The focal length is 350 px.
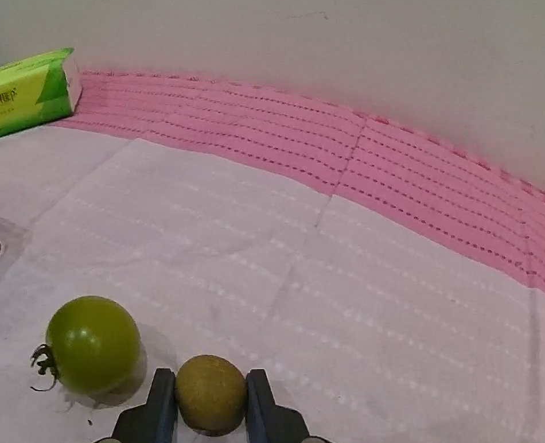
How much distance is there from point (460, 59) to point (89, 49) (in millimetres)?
435

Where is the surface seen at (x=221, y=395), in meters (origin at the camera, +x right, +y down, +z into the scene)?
(-0.014, 0.053, 0.097)

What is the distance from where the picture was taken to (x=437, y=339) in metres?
0.14

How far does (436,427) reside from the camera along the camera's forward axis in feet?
0.37

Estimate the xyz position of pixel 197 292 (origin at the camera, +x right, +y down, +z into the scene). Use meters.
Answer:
(-0.033, 0.031, 0.151)

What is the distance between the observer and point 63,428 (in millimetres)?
95

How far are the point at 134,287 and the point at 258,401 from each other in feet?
0.28

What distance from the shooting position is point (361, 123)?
30.1 cm

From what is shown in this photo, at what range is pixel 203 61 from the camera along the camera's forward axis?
35.8 centimetres

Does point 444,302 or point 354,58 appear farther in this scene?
point 354,58

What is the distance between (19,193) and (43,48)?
1.218 feet

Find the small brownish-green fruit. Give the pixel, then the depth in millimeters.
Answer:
(211,400), 96 millimeters

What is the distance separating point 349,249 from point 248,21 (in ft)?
0.85

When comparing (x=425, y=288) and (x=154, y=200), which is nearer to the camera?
(x=425, y=288)

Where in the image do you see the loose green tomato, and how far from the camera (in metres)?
(94, 353), 0.094 metres

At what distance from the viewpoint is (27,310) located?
0.13m

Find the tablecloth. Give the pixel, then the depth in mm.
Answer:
[326, 302], 154 mm

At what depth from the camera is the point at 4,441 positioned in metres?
0.08

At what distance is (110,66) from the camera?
0.40m

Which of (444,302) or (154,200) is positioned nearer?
(444,302)
